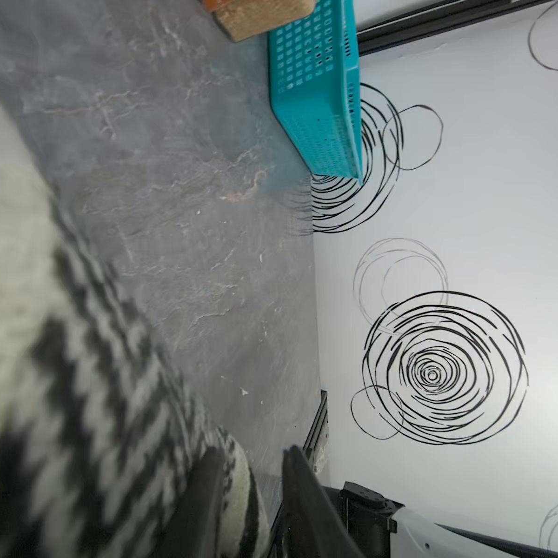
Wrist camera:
Still short of the teal basket at (x=315, y=96) after the jaws advance 60 centimetres straight ahead? Reply YES or NO.
NO
Verify: TCP axis passes within 5 centimetres of the teal basket at (x=315, y=96). Reply YES or NO.
NO
